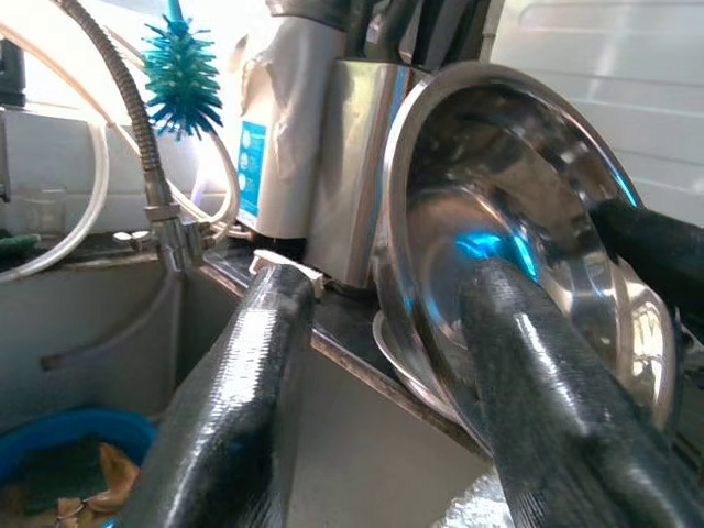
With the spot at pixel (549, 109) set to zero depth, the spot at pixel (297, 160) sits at 11 inches.
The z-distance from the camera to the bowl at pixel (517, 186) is 7 inches.
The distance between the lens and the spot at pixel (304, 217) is 19 inches.
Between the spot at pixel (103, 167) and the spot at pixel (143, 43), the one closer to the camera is the spot at pixel (143, 43).
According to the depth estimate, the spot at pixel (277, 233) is 19 inches from the camera.
